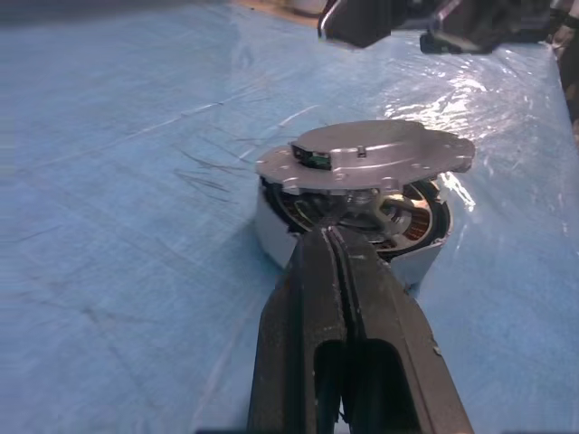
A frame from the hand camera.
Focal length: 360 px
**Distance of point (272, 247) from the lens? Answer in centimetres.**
Close to 17 cm.

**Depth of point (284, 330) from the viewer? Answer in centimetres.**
About 6 cm from the camera.

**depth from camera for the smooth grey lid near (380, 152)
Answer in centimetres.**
The smooth grey lid near (380, 152) sits about 15 cm away.

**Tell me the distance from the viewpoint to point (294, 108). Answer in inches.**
Roughly 13 in.

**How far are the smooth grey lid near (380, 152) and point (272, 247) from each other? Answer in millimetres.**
Around 64 mm, point to point.

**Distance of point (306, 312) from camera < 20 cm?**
yes

